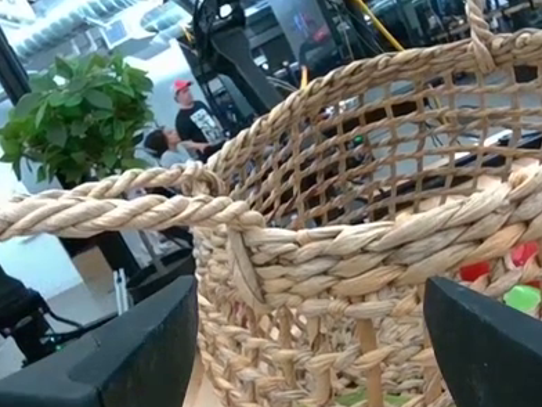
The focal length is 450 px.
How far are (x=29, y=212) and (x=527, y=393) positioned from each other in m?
0.138

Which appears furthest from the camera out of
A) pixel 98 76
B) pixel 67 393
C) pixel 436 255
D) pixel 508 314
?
pixel 98 76

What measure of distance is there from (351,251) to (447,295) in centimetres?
4.6

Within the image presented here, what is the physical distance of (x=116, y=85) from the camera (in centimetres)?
59.9

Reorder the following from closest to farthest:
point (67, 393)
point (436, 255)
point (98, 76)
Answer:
point (67, 393)
point (436, 255)
point (98, 76)

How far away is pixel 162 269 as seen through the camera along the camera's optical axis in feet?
2.310

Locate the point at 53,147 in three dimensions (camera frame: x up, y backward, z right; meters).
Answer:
(0.074, -0.603, -0.289)

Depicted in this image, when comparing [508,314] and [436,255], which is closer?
[508,314]

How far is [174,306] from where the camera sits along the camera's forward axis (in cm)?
8.6

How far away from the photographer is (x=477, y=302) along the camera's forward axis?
0.289ft

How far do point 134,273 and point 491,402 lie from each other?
753mm

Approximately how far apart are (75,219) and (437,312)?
0.108 metres

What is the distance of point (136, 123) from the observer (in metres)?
0.641

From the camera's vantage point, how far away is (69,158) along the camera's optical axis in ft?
2.050

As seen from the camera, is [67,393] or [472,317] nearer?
[67,393]

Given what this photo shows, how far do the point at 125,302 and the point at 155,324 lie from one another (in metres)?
0.702

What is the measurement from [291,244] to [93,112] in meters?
0.519

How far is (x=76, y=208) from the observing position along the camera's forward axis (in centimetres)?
14.1

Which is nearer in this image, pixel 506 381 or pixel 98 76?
pixel 506 381

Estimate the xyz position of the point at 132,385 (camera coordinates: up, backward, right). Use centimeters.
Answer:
(-2.7, -6.7, -2.1)

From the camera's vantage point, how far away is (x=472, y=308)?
8.5 cm

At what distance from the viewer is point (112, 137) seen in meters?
0.627

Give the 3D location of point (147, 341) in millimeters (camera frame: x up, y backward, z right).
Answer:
(-22, -73, -20)
